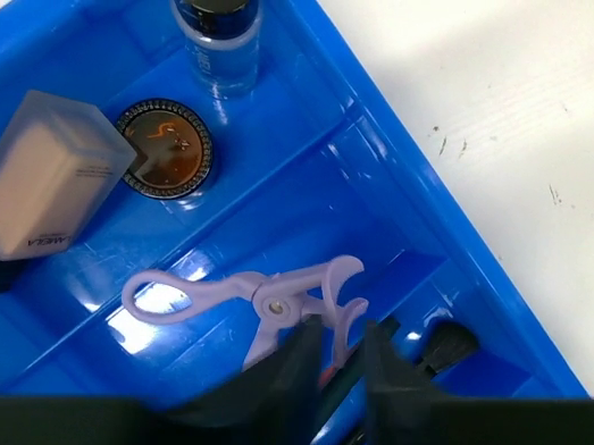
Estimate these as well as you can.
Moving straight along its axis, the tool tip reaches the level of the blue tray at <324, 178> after 12.0 cm.
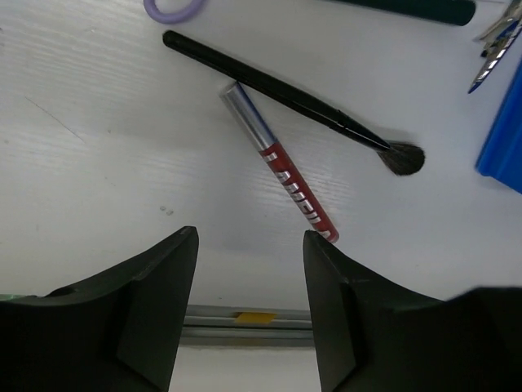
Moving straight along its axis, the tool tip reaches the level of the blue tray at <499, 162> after 7.9 cm.
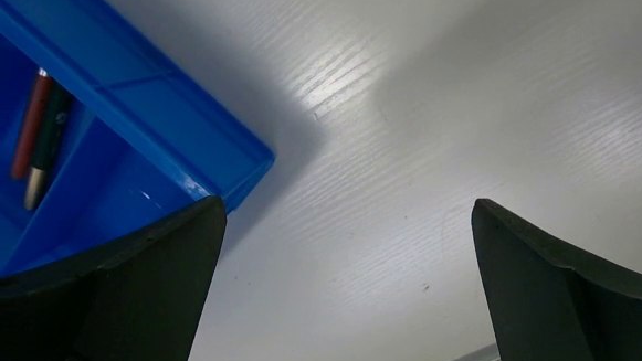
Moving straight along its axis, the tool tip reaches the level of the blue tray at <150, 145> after 5.2 cm.
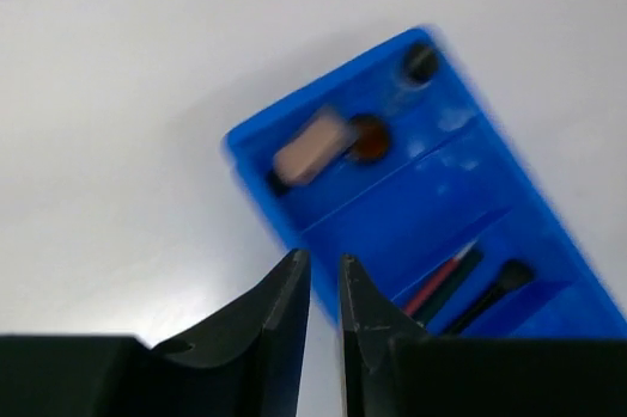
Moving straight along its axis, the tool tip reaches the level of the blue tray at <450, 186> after 22.4 cm.
